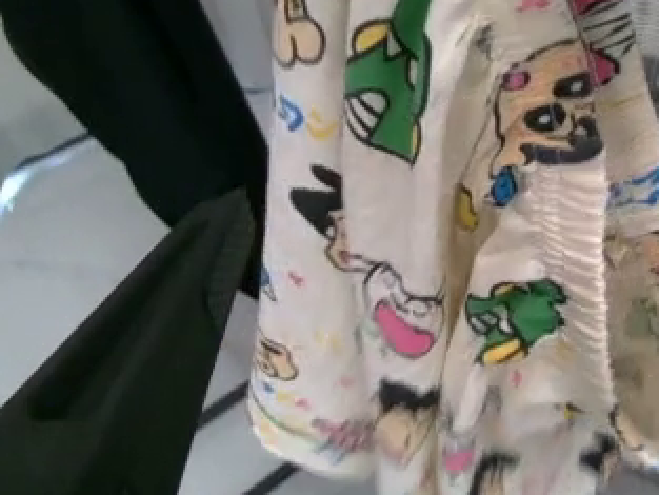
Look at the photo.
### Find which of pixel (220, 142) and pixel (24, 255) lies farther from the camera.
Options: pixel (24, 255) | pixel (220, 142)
pixel (24, 255)

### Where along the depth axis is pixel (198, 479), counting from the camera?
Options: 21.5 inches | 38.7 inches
38.7 inches

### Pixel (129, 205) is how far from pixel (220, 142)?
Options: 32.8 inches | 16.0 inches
32.8 inches

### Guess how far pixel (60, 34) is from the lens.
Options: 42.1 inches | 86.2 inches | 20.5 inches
20.5 inches

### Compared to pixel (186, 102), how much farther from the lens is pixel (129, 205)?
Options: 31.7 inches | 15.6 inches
31.7 inches

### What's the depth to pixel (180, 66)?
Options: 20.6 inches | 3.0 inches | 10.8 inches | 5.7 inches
20.6 inches

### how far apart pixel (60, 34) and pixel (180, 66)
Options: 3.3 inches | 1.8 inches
3.3 inches

